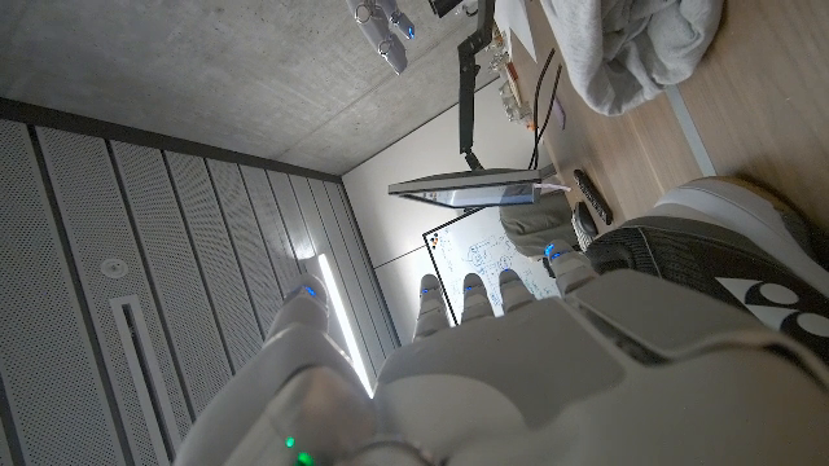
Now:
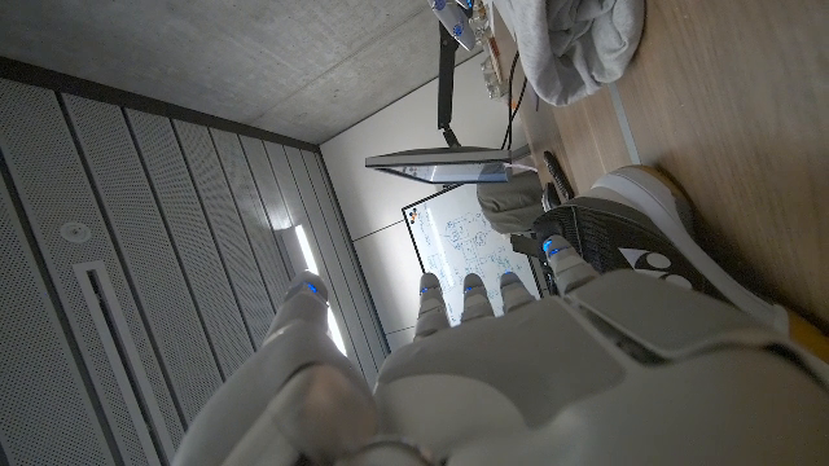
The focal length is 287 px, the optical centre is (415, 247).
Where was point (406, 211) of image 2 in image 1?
[426, 237]
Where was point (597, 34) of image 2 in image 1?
[658, 31]
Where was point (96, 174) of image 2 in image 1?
[136, 212]
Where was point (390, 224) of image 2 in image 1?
[411, 250]
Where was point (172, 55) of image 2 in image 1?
[208, 100]
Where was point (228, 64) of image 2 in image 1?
[257, 105]
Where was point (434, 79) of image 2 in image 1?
[453, 106]
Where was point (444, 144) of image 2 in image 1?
[467, 167]
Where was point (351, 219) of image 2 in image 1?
[373, 246]
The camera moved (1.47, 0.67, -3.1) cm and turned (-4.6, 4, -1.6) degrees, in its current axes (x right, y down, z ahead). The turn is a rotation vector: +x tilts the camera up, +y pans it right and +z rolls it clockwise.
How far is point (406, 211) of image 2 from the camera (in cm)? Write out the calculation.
Match in image 1: (426, 237)
Lens distortion: small
Without the rotation = (426, 237) rotated by (4.6, -4, 1.6) degrees = (407, 214)
Parallax in y = 214 - 211 = 3 px, too small to triangulate
Estimated depth: about 227.7 cm
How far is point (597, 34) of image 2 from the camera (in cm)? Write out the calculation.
Match in image 1: (658, 31)
Lens distortion: small, but non-square pixels can throw off triangulation
Estimated depth: about 24.4 cm
